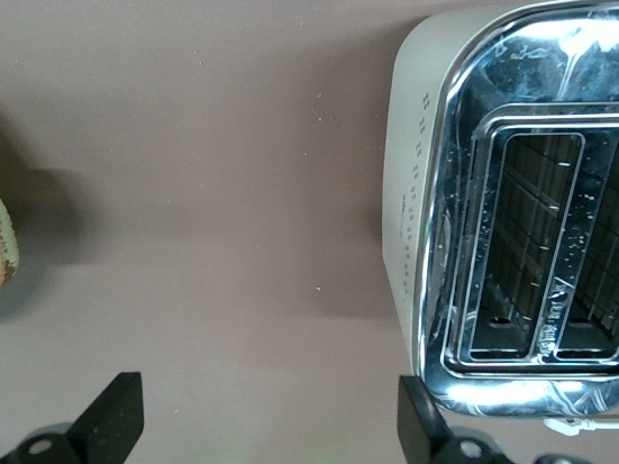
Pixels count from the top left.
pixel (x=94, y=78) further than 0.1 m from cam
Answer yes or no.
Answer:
yes
